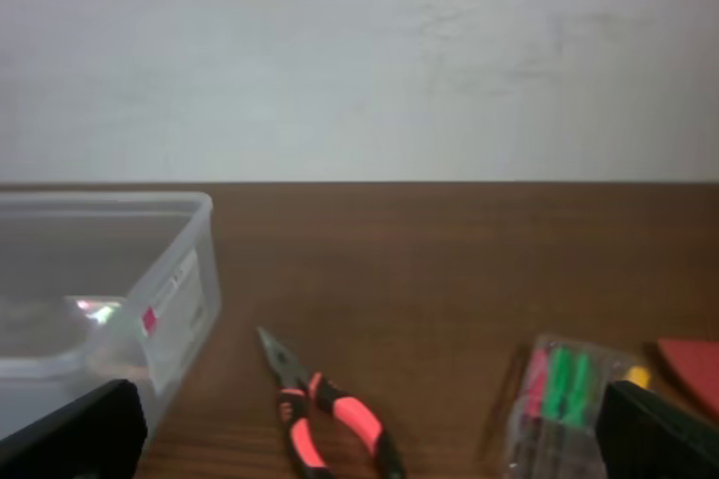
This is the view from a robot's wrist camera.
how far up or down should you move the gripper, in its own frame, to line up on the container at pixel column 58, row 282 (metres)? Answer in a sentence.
You'd move 0.150 m down.
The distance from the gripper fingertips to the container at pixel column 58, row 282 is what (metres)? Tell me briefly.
My estimate: 0.427 m.
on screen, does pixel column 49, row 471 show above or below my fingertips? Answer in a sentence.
In the camera image, pixel column 49, row 471 is below the fingertips.
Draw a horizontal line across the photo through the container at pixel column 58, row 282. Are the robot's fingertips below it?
Yes.
